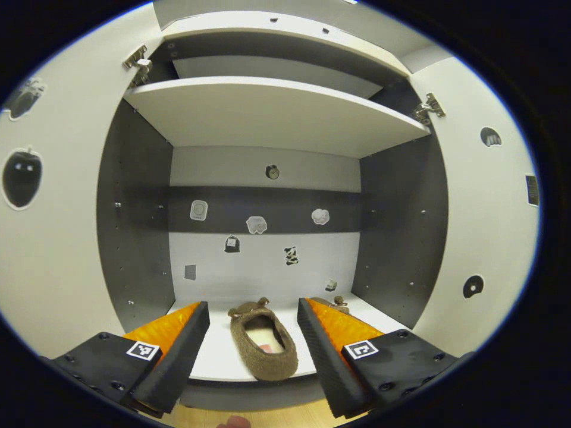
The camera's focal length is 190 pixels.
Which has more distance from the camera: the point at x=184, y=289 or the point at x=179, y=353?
The point at x=184, y=289
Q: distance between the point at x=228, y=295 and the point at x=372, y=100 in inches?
26.3 in
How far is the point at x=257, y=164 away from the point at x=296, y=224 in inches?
7.1 in
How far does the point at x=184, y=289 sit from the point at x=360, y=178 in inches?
22.1 in
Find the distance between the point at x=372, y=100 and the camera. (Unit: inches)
14.5 in
